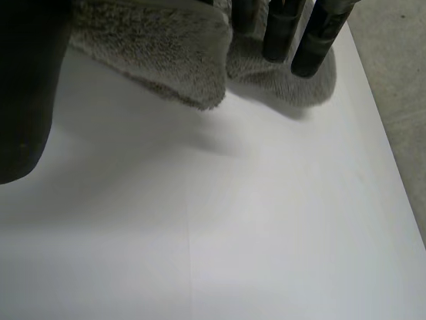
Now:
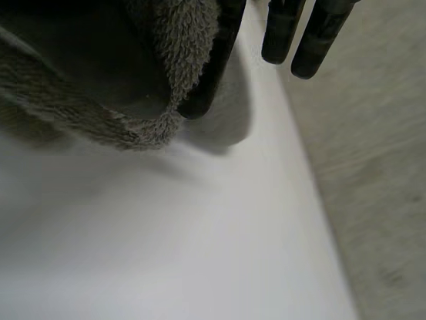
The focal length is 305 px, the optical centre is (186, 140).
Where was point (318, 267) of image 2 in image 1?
[388, 209]
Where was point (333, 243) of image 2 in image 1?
[405, 190]
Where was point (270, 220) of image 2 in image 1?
[340, 163]
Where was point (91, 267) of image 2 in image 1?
[206, 185]
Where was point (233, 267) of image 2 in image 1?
[308, 197]
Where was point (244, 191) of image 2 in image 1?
[316, 136]
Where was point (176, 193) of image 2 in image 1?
[259, 135]
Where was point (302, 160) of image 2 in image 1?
[373, 109]
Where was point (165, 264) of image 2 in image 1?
[255, 188]
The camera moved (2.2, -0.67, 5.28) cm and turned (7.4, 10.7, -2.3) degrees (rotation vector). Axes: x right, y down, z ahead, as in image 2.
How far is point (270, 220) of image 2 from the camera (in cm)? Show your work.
Same point in image 1: (340, 163)
Lens distortion: small
Without the rotation = (340, 163) rotated by (-7.4, -10.7, 2.3) degrees = (274, 205)
Disparity in y = 205 - 220 = -15 px
Pixels from centre = 205 - 140 = 65 px
Depth = (focal length * move down - pixels from centre * move ahead) / disparity = (305 * (-0.67) - 65 * 5.28) / (-15) = (-204.35 - 343.2) / (-15) = -547.55 / (-15) = 36.5 cm
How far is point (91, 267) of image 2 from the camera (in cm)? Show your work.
Same point in image 1: (206, 185)
Lens distortion: small
Without the rotation = (206, 185) rotated by (-7.4, -10.7, 2.3) degrees = (146, 226)
Disparity in x = 146 - 91 = 55 px
Pixels from centre = 146 - 186 = -40 px
Depth = (focal length * move right - pixels from centre * move ahead) / disparity = (305 * 2.2 - (-40) * 5.28) / 55 = (671 - (-211.2)) / 55 = 882.2 / 55 = 16.0 cm
